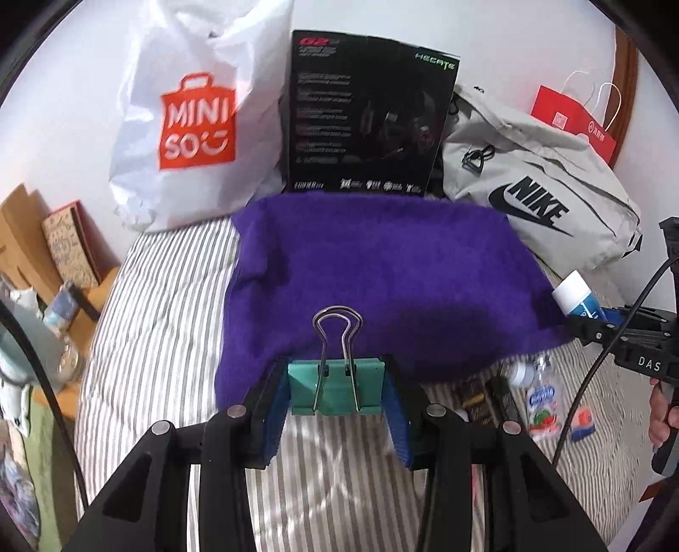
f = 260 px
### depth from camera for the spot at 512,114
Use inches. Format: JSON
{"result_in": 8.8}

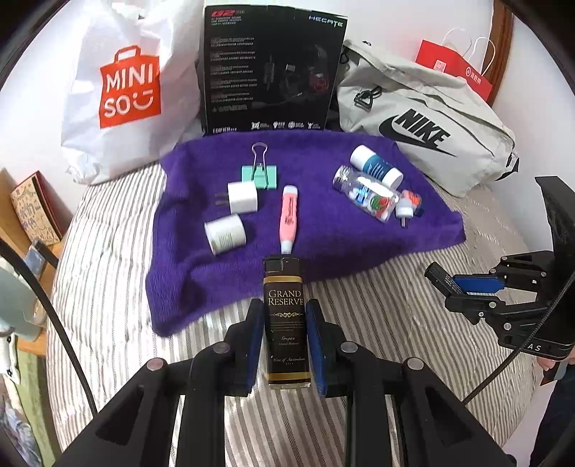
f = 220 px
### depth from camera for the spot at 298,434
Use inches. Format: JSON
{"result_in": 4.7}

